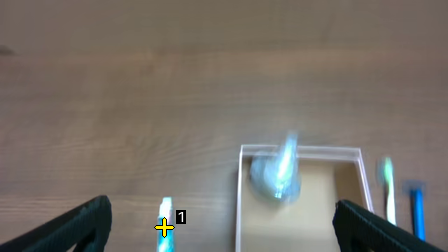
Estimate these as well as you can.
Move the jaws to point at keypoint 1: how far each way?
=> Left by 10.7 cm, then down by 26.7 cm.
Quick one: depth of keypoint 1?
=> 40.3 cm.
